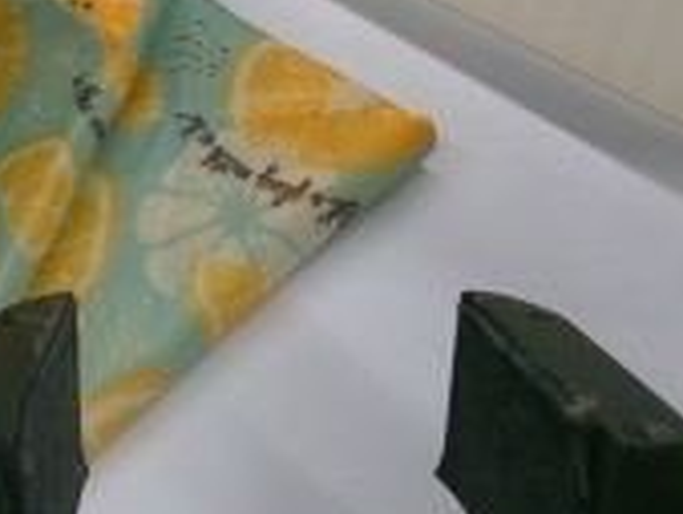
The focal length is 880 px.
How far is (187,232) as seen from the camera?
0.544ft

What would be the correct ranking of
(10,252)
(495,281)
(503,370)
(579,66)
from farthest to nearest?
(579,66) → (495,281) → (10,252) → (503,370)

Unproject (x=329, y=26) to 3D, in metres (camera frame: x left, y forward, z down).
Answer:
(0.004, 0.214, -0.054)

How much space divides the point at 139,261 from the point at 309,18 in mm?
84

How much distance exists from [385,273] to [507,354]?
81 mm

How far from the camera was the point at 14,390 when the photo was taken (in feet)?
0.259

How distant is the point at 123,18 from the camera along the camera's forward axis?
0.589ft

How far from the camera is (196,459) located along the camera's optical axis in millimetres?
154

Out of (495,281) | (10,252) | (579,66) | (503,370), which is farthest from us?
(579,66)

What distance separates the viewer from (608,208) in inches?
7.27

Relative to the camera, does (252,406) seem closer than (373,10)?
Yes

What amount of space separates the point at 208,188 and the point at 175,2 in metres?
0.050

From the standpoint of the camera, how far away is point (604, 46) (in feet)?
0.630

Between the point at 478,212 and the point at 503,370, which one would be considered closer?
the point at 503,370

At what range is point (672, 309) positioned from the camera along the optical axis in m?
0.172

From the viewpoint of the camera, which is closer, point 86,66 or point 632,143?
point 86,66

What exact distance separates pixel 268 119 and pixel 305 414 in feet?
0.196

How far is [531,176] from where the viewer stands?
0.621 feet

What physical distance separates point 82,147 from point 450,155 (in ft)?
0.252

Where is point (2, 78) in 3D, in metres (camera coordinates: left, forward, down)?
(0.066, 0.167, -0.035)

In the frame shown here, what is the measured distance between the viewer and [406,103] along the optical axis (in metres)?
0.201

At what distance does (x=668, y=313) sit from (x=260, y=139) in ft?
0.273

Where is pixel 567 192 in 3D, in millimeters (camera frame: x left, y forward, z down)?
(-45, 187, -13)
